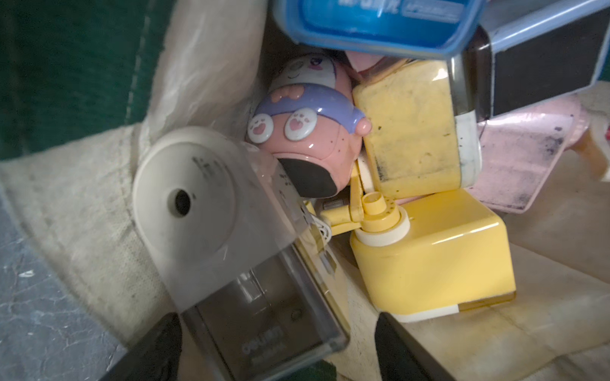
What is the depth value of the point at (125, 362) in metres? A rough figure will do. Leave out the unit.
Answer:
0.07
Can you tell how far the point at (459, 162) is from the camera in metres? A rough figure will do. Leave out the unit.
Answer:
0.16
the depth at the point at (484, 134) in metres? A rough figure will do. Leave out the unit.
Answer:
0.20
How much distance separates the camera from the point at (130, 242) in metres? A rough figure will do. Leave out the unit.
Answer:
0.08
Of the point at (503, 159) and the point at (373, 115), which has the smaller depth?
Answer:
point at (373, 115)
